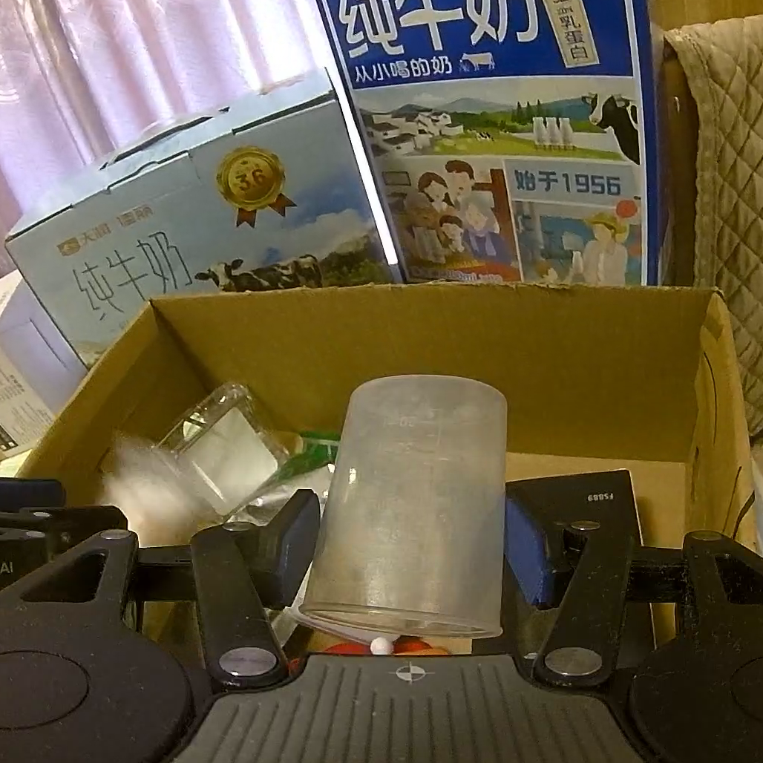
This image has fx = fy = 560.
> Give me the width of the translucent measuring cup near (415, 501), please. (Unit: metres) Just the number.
0.043
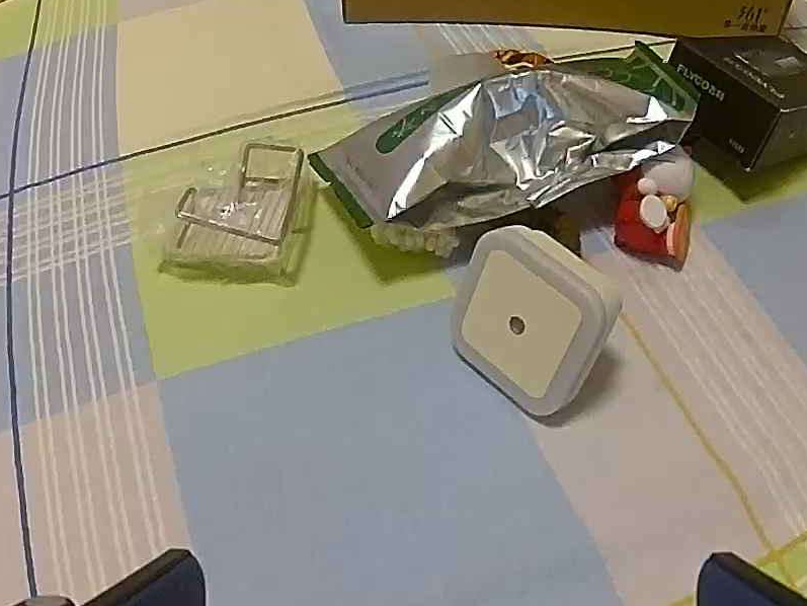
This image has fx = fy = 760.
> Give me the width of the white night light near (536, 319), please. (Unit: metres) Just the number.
0.069
